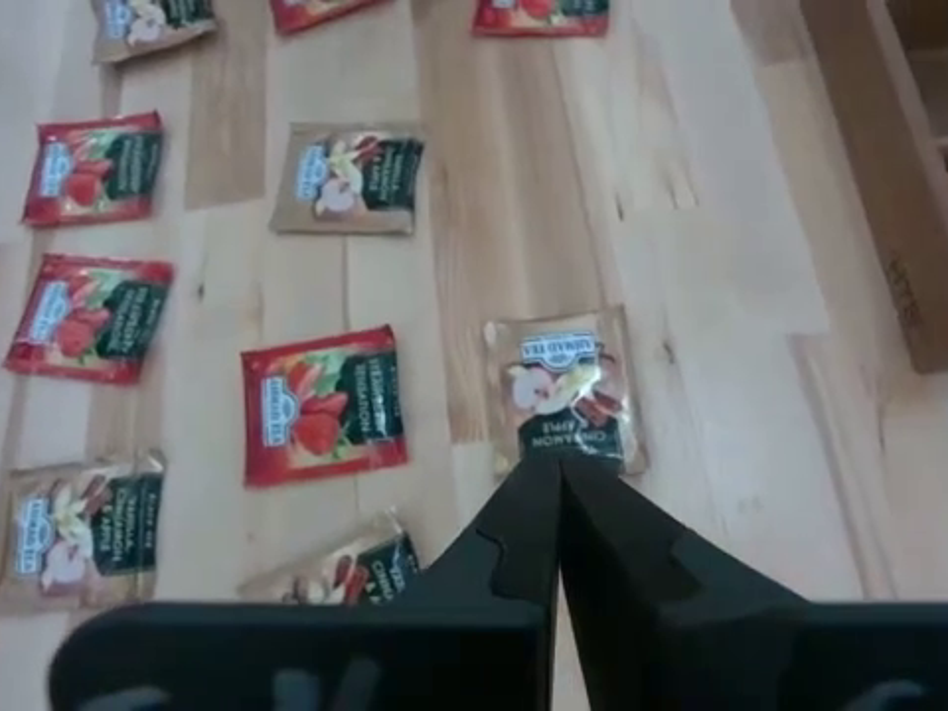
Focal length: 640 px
Prompt: Should a rope on the red tea sachet @ [322, 384] be pulled rightwards to centre it in the frame?
Response: Yes.

Prompt: Scanning upward from the bottom edge of the image, which of the red tea sachet @ [322, 384] or the beige packet @ [354, 160] do you hit first?
Response: The red tea sachet.

